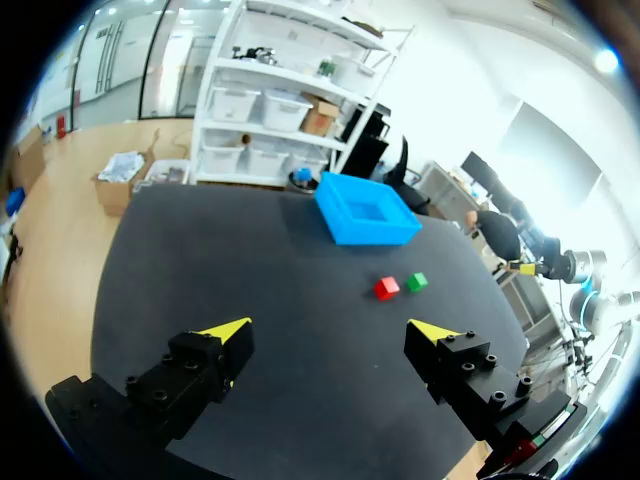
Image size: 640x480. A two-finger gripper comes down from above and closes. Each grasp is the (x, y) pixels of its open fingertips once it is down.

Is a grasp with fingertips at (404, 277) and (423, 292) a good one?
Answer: Yes

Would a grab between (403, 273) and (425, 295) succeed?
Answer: Yes

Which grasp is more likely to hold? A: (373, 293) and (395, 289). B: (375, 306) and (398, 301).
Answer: A

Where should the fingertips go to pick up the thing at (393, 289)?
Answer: [[377, 277], [391, 304]]

